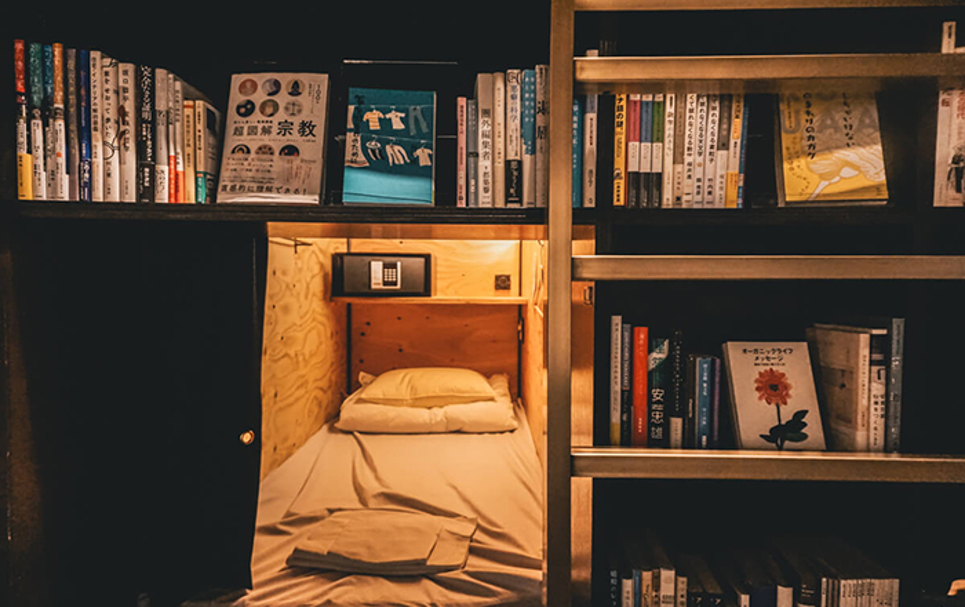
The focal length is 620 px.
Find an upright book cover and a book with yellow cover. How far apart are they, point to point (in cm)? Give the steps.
Upright book cover: pixel (275, 138), depth ≈ 89.8 cm
Book with yellow cover: pixel (830, 149), depth ≈ 82.7 cm
Gap across the image ≈ 76.2 cm
Depth gap = 89.8 - 82.7 = 7.1 cm
Straight-line distance = √(gap across the image² + depth gap²) = √(76.2² + 7.1²) = 76.5 cm
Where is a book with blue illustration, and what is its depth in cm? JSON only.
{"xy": [390, 146], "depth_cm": 88.6}
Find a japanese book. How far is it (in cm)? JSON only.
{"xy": [22, 126], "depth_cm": 81.7}
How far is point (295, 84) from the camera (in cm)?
91.0
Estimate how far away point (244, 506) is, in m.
1.10
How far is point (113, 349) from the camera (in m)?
0.99
